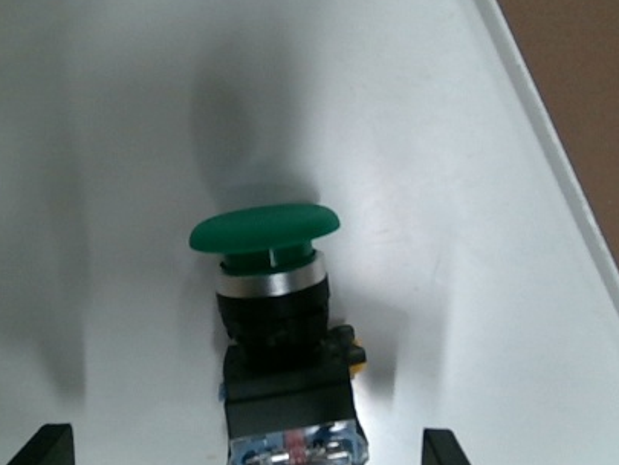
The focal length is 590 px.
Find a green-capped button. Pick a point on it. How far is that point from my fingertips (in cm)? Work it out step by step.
Where the fingertips would meet: at (253, 442), depth ≈ 16.4 cm
Green-capped button: at (269, 239), depth ≈ 15.0 cm
Forward = object depth - fingertip depth = 15.0 - 16.4 = -1.4 cm
Right of the fingertips ≈ 0.5 cm
Down from the fingertips ≈ -5.7 cm
Straight-line distance = √(forward² + right² + down²) = √((-1.4)² + 0.5² + (-5.7)²) = 5.9 cm
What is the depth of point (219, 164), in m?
0.178
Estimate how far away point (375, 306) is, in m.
0.185
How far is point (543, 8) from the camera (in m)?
0.239
